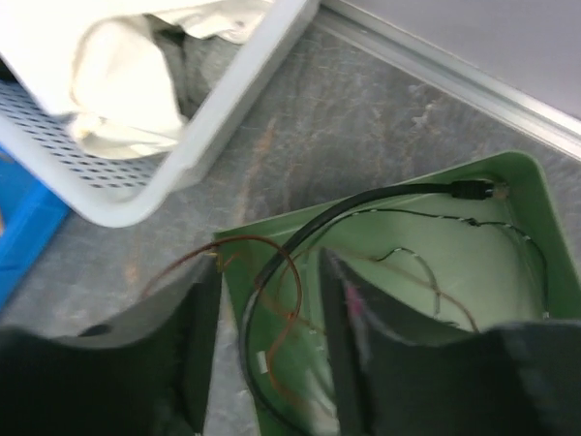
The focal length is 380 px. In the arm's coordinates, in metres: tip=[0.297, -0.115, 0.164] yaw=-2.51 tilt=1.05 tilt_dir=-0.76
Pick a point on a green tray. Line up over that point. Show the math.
Green tray: at (483, 265)
Where the gripper would land: (332, 260)
Gap right in the picture ~ 0.104 m
Gap up in the picture ~ -0.005 m
Picture right, in the arm's axes = (cos(yaw), sin(yaw)) = (cos(-2.51), sin(-2.51)) = (-0.807, -0.590)
Picture up, in the arm's axes = (-sin(yaw), cos(yaw)) = (0.590, -0.807)
Move = gap right * picture right + gap up * picture up = 0.104 * (-0.807, -0.590) + (-0.005) * (0.590, -0.807) = (-0.087, -0.057) m
Target = tip + move = (0.297, -0.115) + (-0.087, -0.057) = (0.210, -0.172) m
Length of the move = sqrt((-0.087)**2 + (-0.057)**2) = 0.104 m
Lined up before the move (within 0.02 m)? 0.104 >= 0.02, so no
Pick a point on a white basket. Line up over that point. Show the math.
White basket: at (113, 193)
Where the gripper would land: (332, 260)
Gap right in the picture ~ -0.126 m
Gap up in the picture ~ 0.044 m
Picture right, in the arm's axes = (cos(yaw), sin(yaw)) = (cos(-2.51), sin(-2.51)) = (-0.807, -0.590)
Picture up, in the arm's axes = (-sin(yaw), cos(yaw)) = (0.590, -0.807)
Move = gap right * picture right + gap up * picture up = -0.126 * (-0.807, -0.590) + 0.044 * (0.590, -0.807) = (0.128, 0.039) m
Target = tip + move = (0.297, -0.115) + (0.128, 0.039) = (0.425, -0.076) m
Length of the move = sqrt(0.128**2 + 0.039**2) = 0.134 m
Lined up before the move (within 0.02 m)? 0.134 >= 0.02, so no
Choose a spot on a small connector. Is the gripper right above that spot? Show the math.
Small connector: at (474, 189)
Where the gripper would land: (332, 260)
Gap right in the picture ~ 0.098 m
Gap up in the picture ~ 0.045 m
Picture right, in the arm's axes = (cos(yaw), sin(yaw)) = (cos(-2.51), sin(-2.51)) = (-0.807, -0.590)
Picture up, in the arm's axes = (-sin(yaw), cos(yaw)) = (0.590, -0.807)
Move = gap right * picture right + gap up * picture up = 0.098 * (-0.807, -0.590) + 0.045 * (0.590, -0.807) = (-0.053, -0.094) m
Target = tip + move = (0.297, -0.115) + (-0.053, -0.094) = (0.244, -0.209) m
Length of the move = sqrt((-0.053)**2 + (-0.094)**2) = 0.108 m
Lined up (within 0.02 m)? 0.108 >= 0.02, so no
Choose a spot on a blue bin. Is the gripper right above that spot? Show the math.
Blue bin: at (33, 212)
Where the gripper would land: (332, 260)
Gap right in the picture ~ -0.236 m
Gap up in the picture ~ 0.041 m
Picture right, in the arm's axes = (cos(yaw), sin(yaw)) = (cos(-2.51), sin(-2.51)) = (-0.807, -0.590)
Picture up, in the arm's axes = (-sin(yaw), cos(yaw)) = (0.590, -0.807)
Move = gap right * picture right + gap up * picture up = -0.236 * (-0.807, -0.590) + 0.041 * (0.590, -0.807) = (0.215, 0.106) m
Target = tip + move = (0.297, -0.115) + (0.215, 0.106) = (0.512, -0.009) m
Length of the move = sqrt(0.215**2 + 0.106**2) = 0.240 m
Lined up (within 0.02 m)? 0.240 >= 0.02, so no
